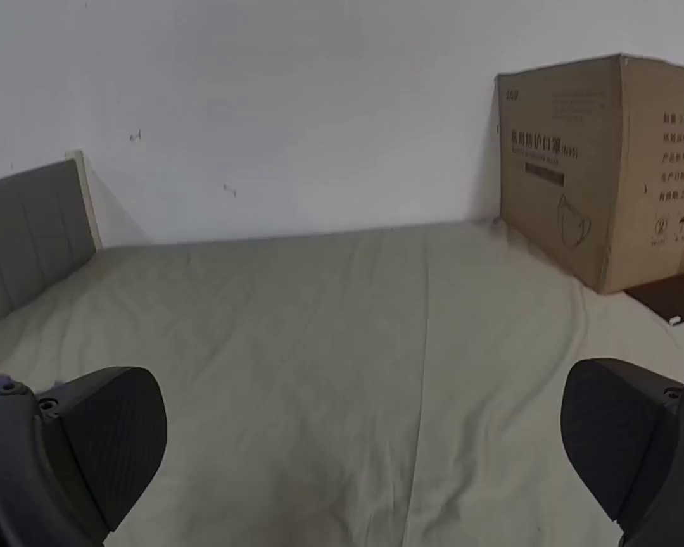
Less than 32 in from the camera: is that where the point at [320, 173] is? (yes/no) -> No
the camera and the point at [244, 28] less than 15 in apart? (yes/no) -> No
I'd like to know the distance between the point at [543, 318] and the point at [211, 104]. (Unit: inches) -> 43.1
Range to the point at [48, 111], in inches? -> 39.1
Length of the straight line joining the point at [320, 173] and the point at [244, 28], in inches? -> 21.0
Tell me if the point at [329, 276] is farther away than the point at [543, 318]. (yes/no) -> Yes
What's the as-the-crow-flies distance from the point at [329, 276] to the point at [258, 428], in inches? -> 18.5
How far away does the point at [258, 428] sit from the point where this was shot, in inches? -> 18.0
